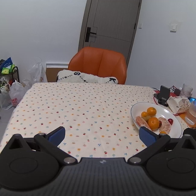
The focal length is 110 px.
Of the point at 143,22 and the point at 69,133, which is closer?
the point at 69,133

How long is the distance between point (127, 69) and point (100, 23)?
0.92 m

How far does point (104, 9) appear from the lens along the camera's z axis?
4.328ft

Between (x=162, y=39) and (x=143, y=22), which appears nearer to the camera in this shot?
(x=162, y=39)

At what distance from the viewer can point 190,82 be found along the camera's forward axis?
771mm

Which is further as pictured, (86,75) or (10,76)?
(10,76)

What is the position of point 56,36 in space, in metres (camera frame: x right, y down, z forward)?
(-0.623, -0.921, 1.407)

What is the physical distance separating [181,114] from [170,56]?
838mm

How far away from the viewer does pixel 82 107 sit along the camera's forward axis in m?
0.40

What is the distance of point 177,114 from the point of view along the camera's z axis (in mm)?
456

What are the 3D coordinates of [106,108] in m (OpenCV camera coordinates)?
(0.033, 0.038, 0.424)

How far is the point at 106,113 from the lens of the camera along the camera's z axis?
395 mm

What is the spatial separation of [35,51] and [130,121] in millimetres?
1718

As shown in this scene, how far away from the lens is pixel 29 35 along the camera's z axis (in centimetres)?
126.6

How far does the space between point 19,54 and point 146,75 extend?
1.96 meters

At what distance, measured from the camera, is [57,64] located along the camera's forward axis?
1637mm

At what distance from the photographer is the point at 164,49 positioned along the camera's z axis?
3.470ft
